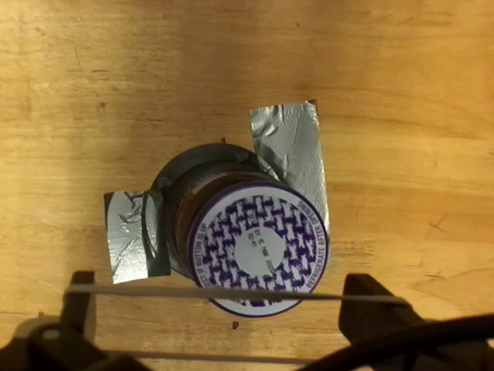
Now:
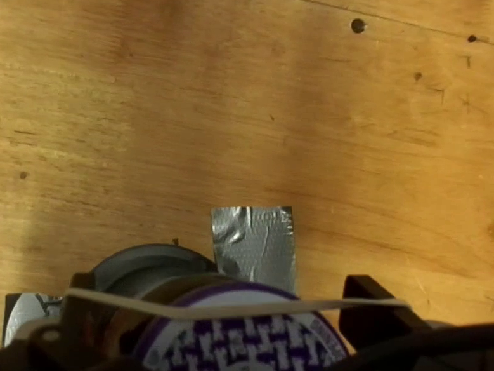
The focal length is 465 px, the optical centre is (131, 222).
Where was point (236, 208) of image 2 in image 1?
[270, 107]
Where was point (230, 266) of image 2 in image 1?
[268, 154]
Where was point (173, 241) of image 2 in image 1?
[221, 140]
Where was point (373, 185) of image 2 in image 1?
[389, 71]
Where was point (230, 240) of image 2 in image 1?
[266, 133]
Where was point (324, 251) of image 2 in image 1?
[345, 132]
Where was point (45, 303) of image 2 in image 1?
[131, 197]
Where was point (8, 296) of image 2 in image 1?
[105, 194]
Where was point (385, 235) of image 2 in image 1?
[399, 112]
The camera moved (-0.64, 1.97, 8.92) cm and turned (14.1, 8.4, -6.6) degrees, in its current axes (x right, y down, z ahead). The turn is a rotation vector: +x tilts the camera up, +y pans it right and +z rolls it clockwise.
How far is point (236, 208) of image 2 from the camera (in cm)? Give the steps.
Match in image 1: (270, 107)
Lens distortion: small
Without the rotation = (270, 107) rotated by (-14.1, -8.4, 6.6) degrees = (201, 237)
Shift in x = 201 - 236 = -35 px
Pixels from centre = 201 - 131 = 70 px
Depth = (focal length * move right - pixels from centre * move ahead) / shift = (465 * (-0.64) - 70 * 8.92) / (-35) = (-297.6 - 624.4) / (-35) = -922 / (-35) = 26.3 cm
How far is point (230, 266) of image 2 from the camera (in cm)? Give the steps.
Match in image 1: (268, 154)
Lens distortion: small
Without the rotation = (268, 154) rotated by (-14.1, -8.4, 6.6) degrees = (196, 281)
Shift in x = 196 - 230 = -34 px
Pixels from centre = 196 - 131 = 65 px
Depth = (focal length * move right - pixels from centre * move ahead) / shift = (465 * (-0.64) - 65 * 8.92) / (-34) = (-297.6 - 579.8) / (-34) = -877.4 / (-34) = 25.8 cm
